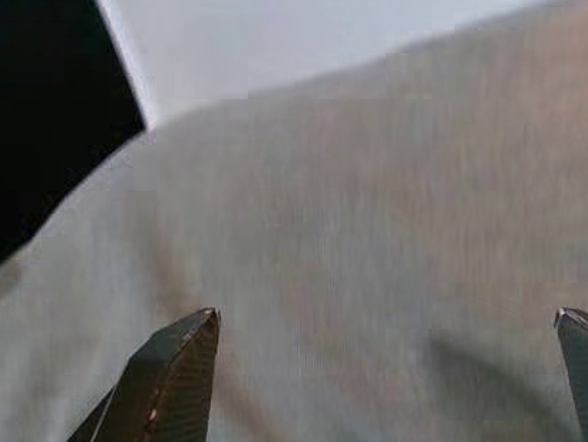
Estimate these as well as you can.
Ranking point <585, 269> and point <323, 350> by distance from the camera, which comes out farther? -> point <323, 350>
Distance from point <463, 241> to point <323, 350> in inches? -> 2.0
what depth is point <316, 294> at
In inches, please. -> 6.9
